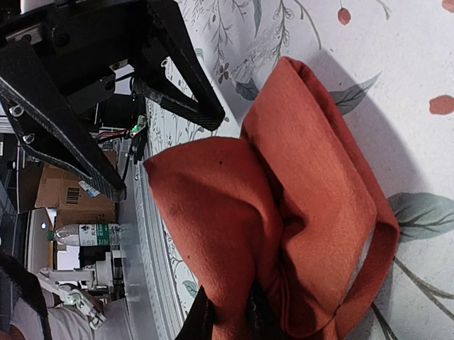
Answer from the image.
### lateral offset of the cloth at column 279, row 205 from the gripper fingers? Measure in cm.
1.8cm to the right, more or less.

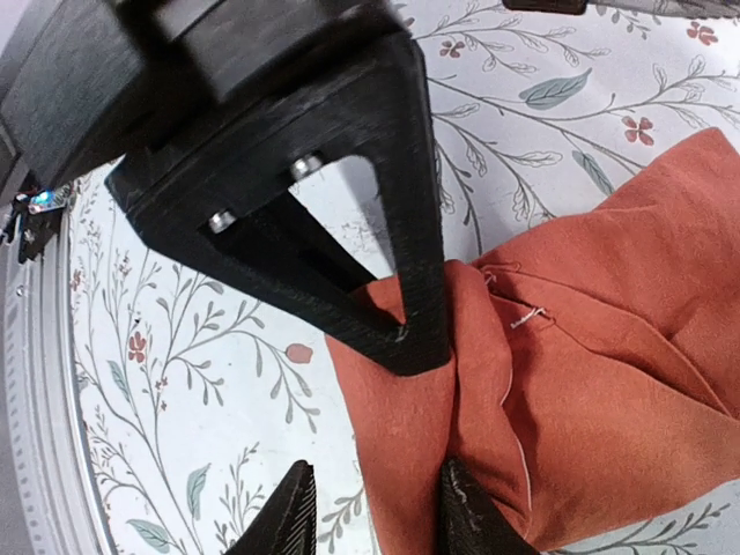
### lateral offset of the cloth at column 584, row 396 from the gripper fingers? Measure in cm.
5.5cm to the right, more or less.

